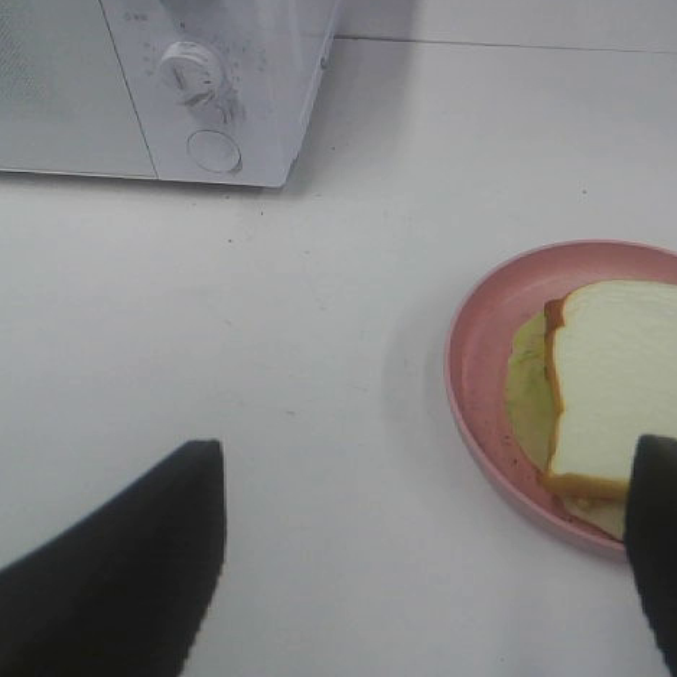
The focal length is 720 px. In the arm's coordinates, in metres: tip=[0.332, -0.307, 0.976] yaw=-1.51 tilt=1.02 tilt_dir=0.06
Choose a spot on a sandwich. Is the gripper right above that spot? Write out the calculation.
Sandwich: at (644, 374)
Where the gripper would land: below the image
Gap right in the image ≈ 0.122 m
Gap up in the image ≈ 0.152 m
Image right, in the arm's axes = (cos(yaw), sin(yaw)) = (cos(-1.51), sin(-1.51)) = (0.061, -0.998)
Image up, in the arm's axes = (-sin(yaw), cos(yaw)) = (0.998, 0.061)
Move = gap right · image right + gap up · image up = 0.122 · (0.061, -0.998) + 0.152 · (0.998, 0.061) = (0.159, -0.112) m
Target = tip + move = (0.332, -0.307) + (0.159, -0.112) = (0.491, -0.419) m
Length of the move = √(0.159² + (-0.112)²) = 0.194 m
Lined up (within 0.02 m)? 0.194 ≥ 0.02, so no
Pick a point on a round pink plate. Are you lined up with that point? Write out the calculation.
Round pink plate: at (628, 250)
Where the gripper would land: below the image
Gap right in the image ≈ 0.141 m
Gap up in the image ≈ 0.265 m
Image right, in the arm's axes = (cos(yaw), sin(yaw)) = (cos(-1.51), sin(-1.51)) = (0.061, -0.998)
Image up, in the arm's axes = (-sin(yaw), cos(yaw)) = (0.998, 0.061)
Move = gap right · image right + gap up · image up = 0.141 · (0.061, -0.998) + 0.265 · (0.998, 0.061) = (0.273, -0.125) m
Target = tip + move = (0.332, -0.307) + (0.273, -0.125) = (0.605, -0.432) m
Length of the move = √(0.273² + (-0.125)²) = 0.300 m
Lined up (within 0.02 m)? 0.300 ≥ 0.02, so no
